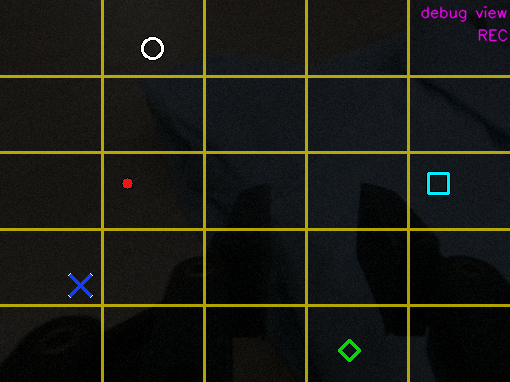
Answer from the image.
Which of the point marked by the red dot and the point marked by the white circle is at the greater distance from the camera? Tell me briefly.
the point marked by the white circle

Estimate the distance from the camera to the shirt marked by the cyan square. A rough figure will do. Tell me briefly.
About 168 mm.

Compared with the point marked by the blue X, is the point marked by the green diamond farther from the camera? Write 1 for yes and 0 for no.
0

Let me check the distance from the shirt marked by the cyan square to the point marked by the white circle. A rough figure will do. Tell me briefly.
Around 173 mm, point to point.

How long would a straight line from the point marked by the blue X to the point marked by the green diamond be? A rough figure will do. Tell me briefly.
About 97 mm, straight-line.

